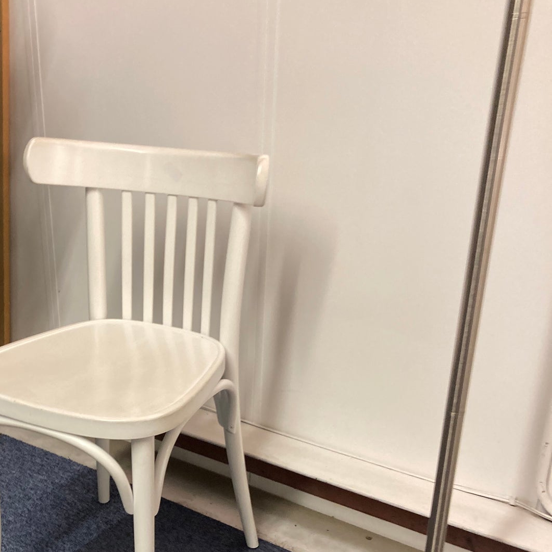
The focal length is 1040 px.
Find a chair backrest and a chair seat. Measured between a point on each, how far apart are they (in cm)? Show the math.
Chair backrest: pixel (171, 185), depth ≈ 189.5 cm
Chair seat: pixel (100, 377), depth ≈ 176.4 cm
Offset across the image ≈ 37.5 cm
Depth offset = 189.5 - 176.4 = 13.1 cm
Distance = √(offset across the image² + depth offset²) = √(37.5² + 13.1²) = 39.7 cm
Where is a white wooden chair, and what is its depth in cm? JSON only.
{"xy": [127, 351], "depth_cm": 187.5}
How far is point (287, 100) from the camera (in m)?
1.966
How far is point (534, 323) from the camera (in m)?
1.826
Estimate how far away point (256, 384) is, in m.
2.227
